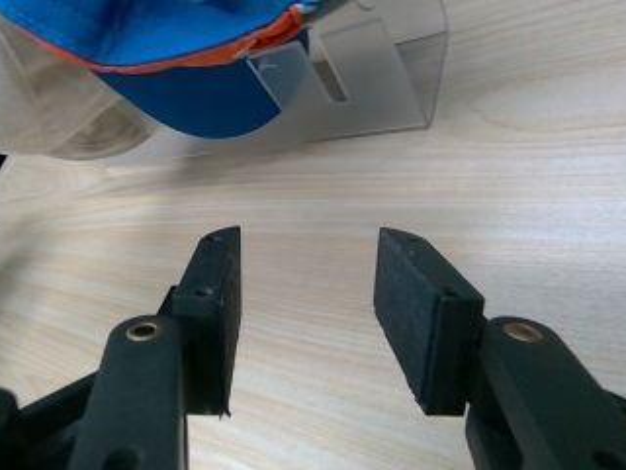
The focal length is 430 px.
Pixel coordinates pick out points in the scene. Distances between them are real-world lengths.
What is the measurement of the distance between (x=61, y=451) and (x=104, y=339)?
23.5 cm

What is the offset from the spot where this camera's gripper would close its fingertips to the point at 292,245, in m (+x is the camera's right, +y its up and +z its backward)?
(-0.009, 0.001, -0.110)

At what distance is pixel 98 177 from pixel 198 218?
16.2 centimetres

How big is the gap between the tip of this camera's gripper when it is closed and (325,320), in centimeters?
8.8

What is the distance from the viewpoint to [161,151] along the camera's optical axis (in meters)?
0.31

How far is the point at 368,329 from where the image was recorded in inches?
7.17

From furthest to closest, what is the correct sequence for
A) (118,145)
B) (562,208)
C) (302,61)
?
1. (118,145)
2. (302,61)
3. (562,208)

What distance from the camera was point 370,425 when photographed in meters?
0.17

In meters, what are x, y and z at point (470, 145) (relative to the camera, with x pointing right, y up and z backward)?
(0.070, 0.040, -0.197)

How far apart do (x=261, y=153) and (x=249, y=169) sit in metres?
0.01

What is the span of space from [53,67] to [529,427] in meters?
0.21

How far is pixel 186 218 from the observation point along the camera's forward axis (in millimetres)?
277

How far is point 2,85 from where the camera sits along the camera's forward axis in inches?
6.40

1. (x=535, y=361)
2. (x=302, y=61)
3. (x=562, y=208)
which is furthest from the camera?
(x=302, y=61)

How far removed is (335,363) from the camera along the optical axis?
183mm

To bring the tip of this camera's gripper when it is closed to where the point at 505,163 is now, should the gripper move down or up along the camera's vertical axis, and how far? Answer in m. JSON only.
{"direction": "up", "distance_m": 0.036}

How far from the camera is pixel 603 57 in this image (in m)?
0.19

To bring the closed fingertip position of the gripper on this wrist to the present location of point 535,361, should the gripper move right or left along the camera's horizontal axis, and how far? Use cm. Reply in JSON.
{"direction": "right", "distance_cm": 3.4}

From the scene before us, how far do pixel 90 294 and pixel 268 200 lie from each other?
0.16 meters

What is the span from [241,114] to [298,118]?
0.03m

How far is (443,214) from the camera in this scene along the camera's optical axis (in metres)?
0.19

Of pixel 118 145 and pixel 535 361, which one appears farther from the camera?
pixel 118 145

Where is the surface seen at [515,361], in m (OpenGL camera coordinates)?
(0.029, -0.018, -0.065)

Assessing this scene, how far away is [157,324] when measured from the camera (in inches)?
2.68

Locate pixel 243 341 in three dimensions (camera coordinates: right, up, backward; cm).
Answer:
(-3.5, -5.3, -21.1)

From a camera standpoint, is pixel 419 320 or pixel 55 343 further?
pixel 55 343

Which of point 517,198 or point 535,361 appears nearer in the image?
point 535,361
